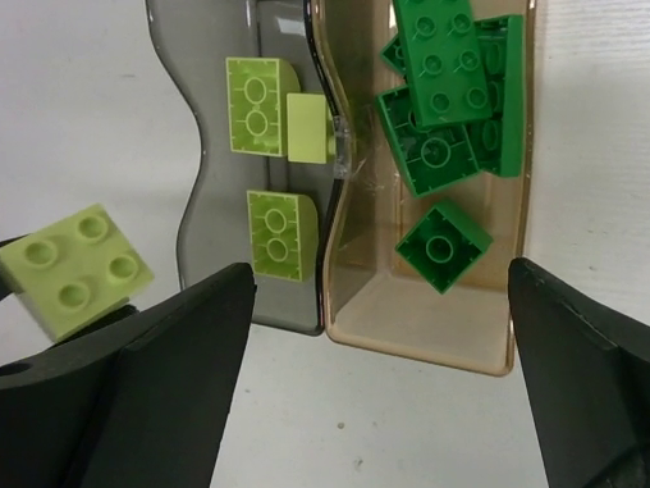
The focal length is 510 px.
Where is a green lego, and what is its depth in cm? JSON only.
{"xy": [72, 272], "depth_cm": 15.4}
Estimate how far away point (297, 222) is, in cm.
26.0
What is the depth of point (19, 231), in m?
0.39
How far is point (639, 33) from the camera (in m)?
0.20
